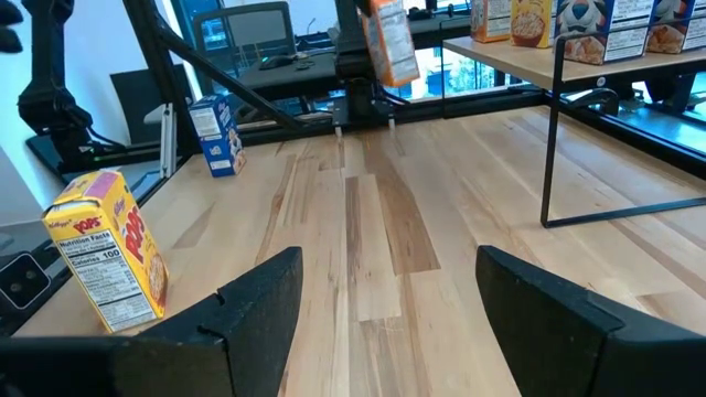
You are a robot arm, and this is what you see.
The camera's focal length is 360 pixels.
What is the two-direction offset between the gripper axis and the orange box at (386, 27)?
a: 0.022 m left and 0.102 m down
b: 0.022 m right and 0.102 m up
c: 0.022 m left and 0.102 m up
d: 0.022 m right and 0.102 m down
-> b
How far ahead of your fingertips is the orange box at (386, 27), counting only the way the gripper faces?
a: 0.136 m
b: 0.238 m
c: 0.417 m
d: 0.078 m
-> c
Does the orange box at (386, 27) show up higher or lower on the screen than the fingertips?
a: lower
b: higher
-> b
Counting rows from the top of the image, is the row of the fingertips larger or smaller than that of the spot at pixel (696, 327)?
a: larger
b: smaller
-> b
